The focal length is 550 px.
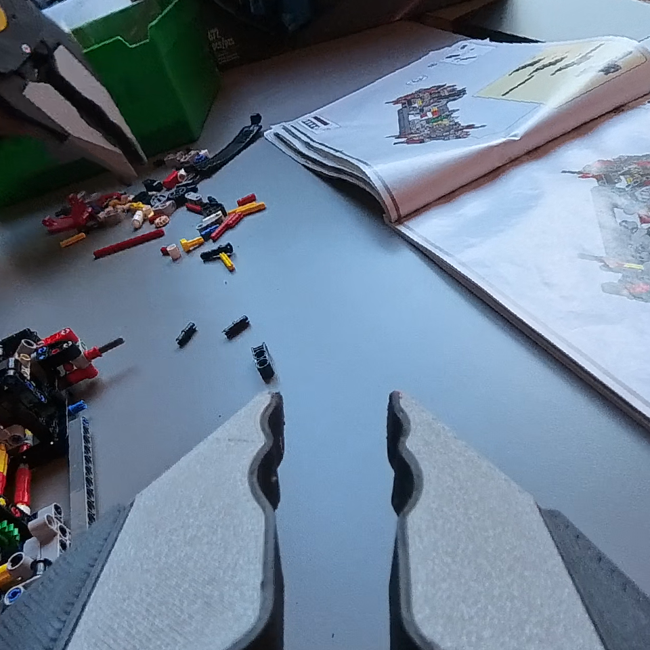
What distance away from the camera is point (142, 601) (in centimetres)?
7.0

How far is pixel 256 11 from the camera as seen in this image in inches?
31.10

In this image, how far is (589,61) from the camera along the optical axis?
0.398 metres

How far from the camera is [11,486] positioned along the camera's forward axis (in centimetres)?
27.1

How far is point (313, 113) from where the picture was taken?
575mm

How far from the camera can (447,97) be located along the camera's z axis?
1.596 feet

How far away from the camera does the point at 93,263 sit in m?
0.476

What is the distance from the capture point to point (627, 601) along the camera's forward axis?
6.9cm

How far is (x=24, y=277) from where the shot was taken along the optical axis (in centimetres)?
50.0
